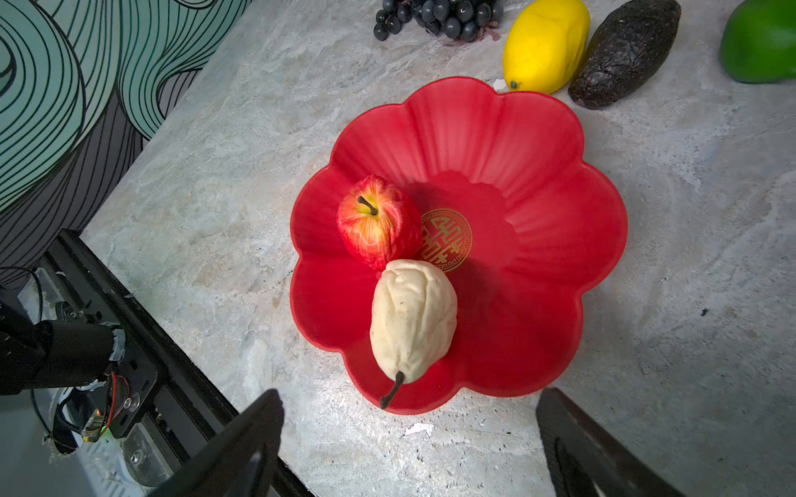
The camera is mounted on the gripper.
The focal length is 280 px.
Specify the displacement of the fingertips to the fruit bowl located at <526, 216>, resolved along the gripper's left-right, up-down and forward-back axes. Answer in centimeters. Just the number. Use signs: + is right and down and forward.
(10.0, -0.2, 15.5)
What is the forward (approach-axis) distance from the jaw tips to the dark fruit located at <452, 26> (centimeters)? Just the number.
31.5
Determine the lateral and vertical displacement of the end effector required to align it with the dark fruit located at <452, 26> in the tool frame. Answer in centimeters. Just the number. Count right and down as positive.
(5.1, -15.0)
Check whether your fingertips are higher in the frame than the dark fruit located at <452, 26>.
no
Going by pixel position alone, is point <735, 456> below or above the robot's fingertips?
below
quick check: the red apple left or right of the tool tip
left
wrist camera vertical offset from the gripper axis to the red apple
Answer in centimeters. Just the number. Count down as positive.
-1.4
